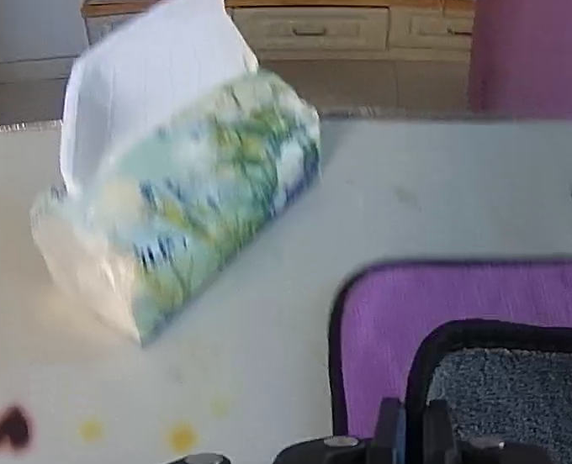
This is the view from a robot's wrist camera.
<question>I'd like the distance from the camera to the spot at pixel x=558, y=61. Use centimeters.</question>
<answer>155.8cm</answer>
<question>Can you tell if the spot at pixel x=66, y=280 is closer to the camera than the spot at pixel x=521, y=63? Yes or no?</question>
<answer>yes</answer>
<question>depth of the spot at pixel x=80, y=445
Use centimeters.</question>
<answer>30.2cm</answer>
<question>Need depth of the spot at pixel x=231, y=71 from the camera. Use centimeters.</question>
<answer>38.5cm</answer>
